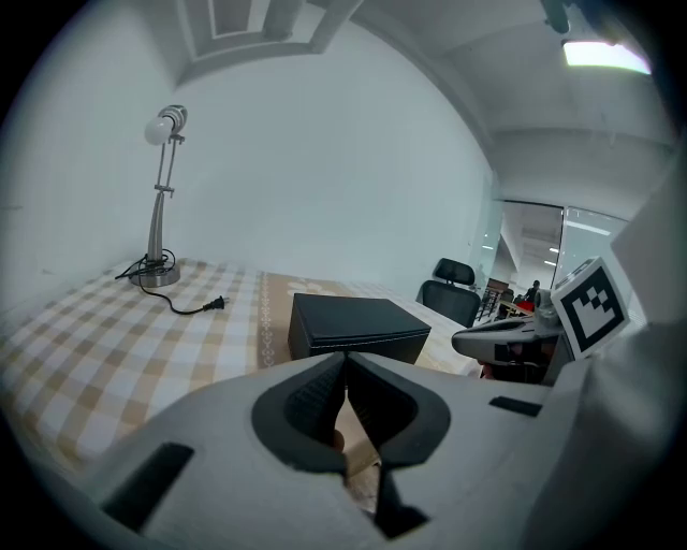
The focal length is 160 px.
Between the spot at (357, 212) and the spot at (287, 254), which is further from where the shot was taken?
I'd go with the spot at (357, 212).
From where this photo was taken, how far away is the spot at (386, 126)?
Approximately 67.9 centimeters.
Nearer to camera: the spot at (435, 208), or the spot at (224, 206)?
That's the spot at (224, 206).
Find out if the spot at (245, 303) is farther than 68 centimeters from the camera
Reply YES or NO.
NO.
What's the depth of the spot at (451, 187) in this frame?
That's 106.2 centimeters.
